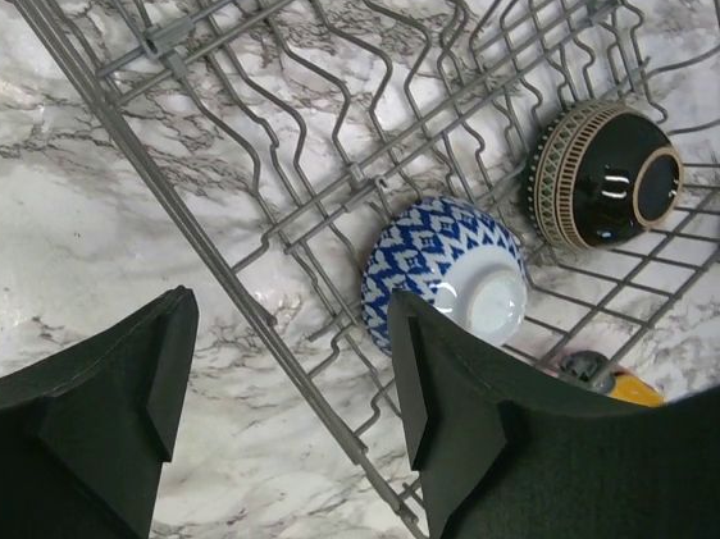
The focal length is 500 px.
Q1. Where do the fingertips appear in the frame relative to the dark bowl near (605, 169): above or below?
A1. Below.

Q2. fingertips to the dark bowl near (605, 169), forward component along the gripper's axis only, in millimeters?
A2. Approx. 159 mm.

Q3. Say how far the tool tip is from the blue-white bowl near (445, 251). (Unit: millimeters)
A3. Approx. 159 mm.

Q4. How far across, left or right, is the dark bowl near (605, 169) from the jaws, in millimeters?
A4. Right by 195 mm.

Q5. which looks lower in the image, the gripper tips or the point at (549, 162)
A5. The gripper tips.

